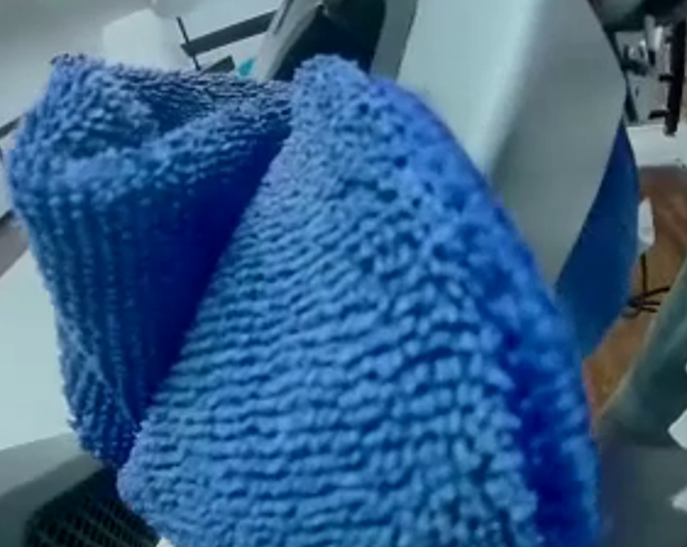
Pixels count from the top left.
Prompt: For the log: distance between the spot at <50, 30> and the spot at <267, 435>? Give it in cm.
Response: 498.4 centimeters

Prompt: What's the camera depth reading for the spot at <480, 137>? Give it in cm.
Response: 5.2 centimeters

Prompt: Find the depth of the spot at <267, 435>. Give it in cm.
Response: 4.7 centimeters

